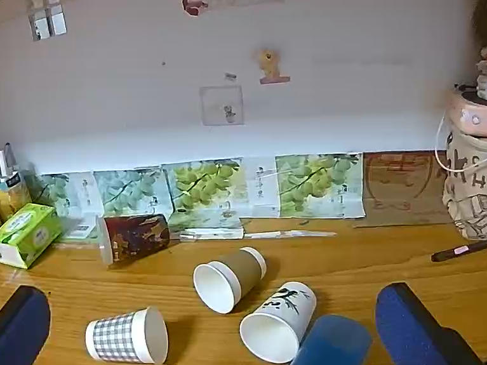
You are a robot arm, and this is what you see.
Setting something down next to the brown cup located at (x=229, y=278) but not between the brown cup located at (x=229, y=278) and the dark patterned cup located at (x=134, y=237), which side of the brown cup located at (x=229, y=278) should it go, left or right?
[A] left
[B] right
[B] right

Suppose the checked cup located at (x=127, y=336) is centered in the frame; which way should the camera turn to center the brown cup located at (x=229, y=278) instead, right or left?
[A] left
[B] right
[B] right

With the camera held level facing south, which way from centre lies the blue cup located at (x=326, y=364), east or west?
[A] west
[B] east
[A] west

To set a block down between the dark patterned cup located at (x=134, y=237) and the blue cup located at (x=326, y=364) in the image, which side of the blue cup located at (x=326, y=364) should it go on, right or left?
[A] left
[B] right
[A] left

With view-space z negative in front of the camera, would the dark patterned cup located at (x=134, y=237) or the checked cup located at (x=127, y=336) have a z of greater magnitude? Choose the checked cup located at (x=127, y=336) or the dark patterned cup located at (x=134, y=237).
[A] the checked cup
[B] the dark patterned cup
[B] the dark patterned cup

